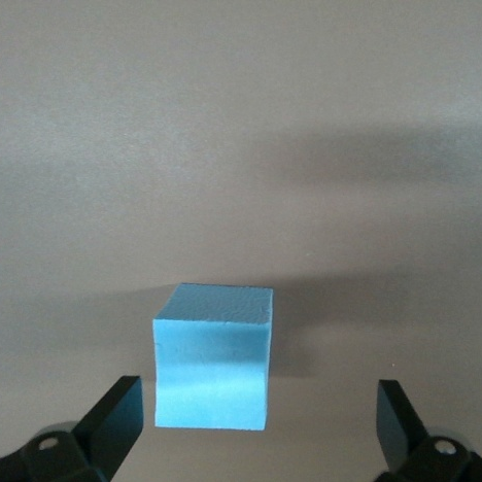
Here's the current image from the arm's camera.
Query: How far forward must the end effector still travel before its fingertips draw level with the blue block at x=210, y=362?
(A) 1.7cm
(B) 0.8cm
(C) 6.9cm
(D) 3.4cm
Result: D
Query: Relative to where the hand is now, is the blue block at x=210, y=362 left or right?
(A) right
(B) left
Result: B
